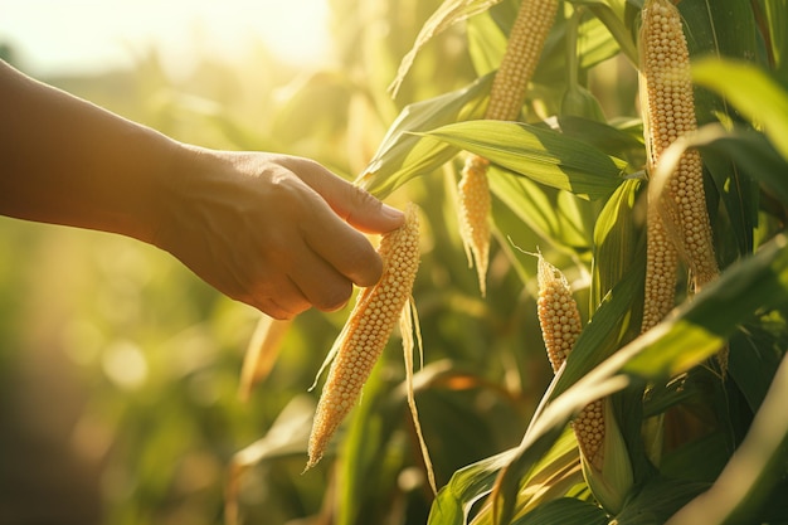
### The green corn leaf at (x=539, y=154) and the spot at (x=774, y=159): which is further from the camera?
green corn leaf at (x=539, y=154)

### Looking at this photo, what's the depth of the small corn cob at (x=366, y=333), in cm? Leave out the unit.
73.8

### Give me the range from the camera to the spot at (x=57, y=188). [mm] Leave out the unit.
783

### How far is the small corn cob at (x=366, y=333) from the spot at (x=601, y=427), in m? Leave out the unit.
0.136

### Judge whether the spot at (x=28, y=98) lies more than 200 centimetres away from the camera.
no

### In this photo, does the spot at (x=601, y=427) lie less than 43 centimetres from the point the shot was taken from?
no

